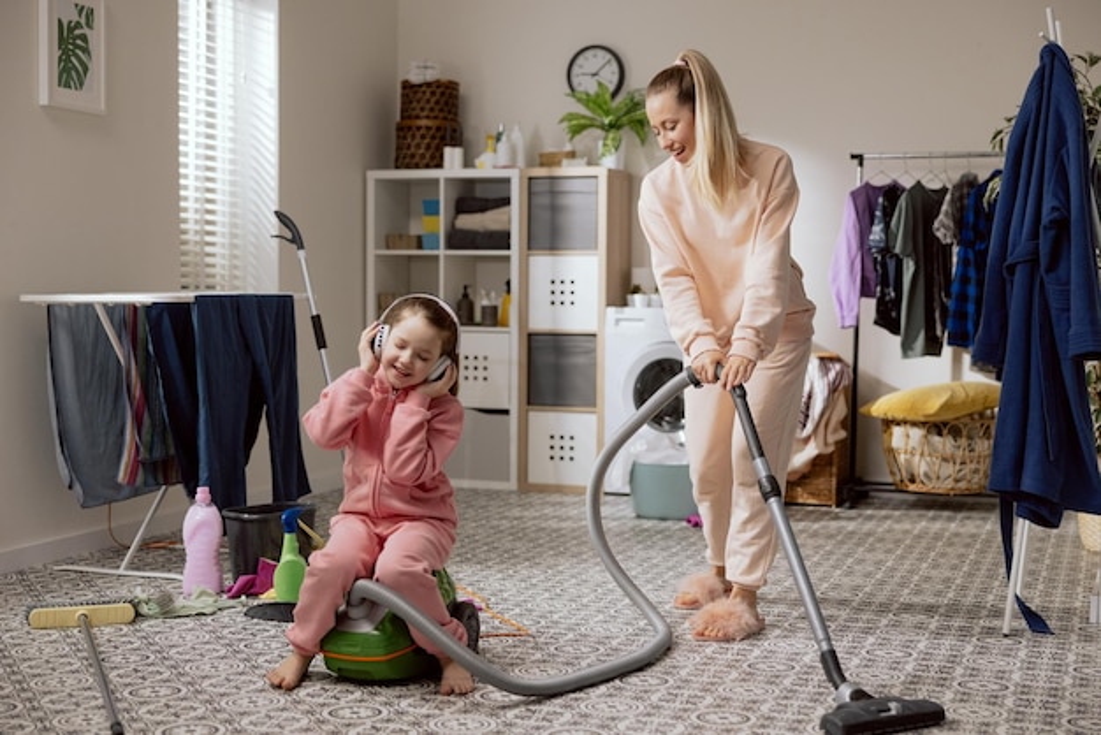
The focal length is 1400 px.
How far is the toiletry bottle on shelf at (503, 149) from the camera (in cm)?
625.8
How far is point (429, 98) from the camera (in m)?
6.39
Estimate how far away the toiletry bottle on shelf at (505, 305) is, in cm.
628.1
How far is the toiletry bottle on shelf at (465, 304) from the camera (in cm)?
637.5
